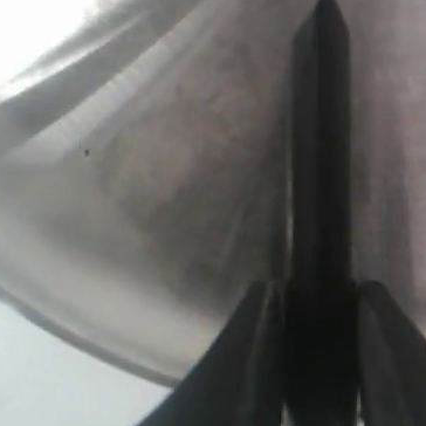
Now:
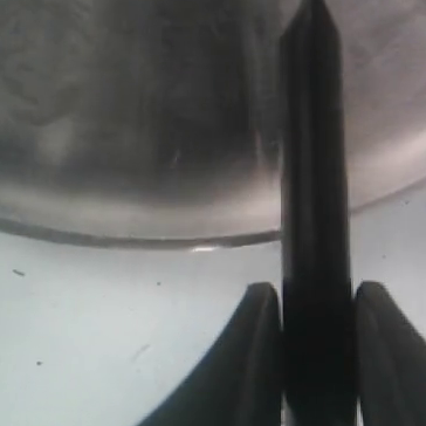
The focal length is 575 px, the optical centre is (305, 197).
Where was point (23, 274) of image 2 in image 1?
out of view
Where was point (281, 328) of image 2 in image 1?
on the gripper
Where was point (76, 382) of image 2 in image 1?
out of view
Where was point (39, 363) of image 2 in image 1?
out of view
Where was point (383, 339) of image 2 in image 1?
on the gripper
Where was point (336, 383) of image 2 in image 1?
on the gripper
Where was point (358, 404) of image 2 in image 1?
on the gripper
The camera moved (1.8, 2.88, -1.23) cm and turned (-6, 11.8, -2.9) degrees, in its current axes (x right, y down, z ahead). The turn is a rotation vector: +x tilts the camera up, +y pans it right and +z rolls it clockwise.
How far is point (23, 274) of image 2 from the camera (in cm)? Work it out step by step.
Match in image 1: out of view, so can't triangulate
Depth by eye ≈ 15.5 cm
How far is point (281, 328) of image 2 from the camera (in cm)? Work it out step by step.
Match in image 1: it moves with the camera, so can't triangulate
Depth by eye ≈ 10.2 cm
